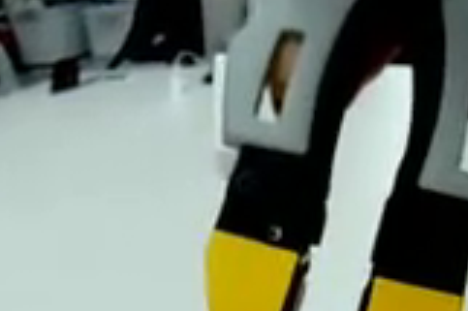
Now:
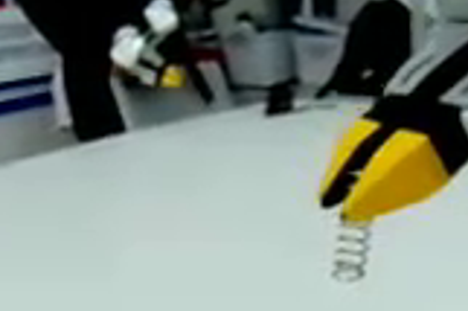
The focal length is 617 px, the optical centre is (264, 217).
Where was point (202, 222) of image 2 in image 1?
out of view
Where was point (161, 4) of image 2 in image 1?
out of view
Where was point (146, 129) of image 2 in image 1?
out of view
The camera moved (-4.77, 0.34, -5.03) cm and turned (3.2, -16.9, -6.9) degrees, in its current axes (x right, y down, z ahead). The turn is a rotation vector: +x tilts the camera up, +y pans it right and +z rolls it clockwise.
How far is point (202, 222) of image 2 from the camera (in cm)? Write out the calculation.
Same point in image 1: out of view, so can't triangulate
Depth: about 80.2 cm
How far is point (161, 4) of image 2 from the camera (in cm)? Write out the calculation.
Same point in image 1: out of view, so can't triangulate
Depth: about 149.1 cm
